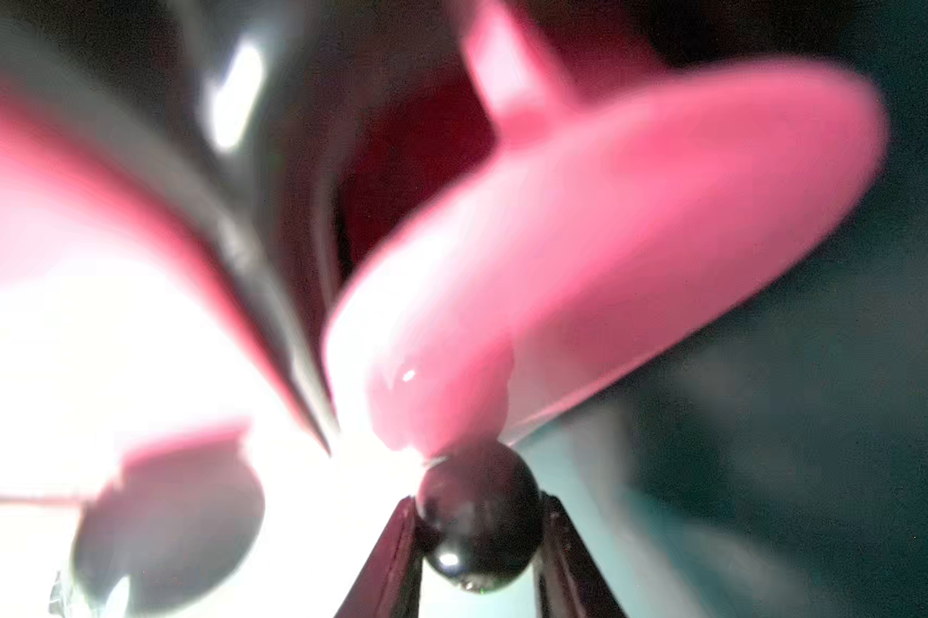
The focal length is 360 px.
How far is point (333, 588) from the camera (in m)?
0.167
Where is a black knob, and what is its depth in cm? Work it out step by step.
Location: (478, 501)
Edges: (422, 528), (541, 507)
Span in pixels = sqrt((541 - 422)**2 + (528 - 507)**2) = 121 px
Physical span ~ 2.7 cm
Depth = focal length * physical span / span in pixels = 360 * 2.7 / 121 = 8.0 cm
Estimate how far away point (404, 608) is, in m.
0.074
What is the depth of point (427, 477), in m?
0.083
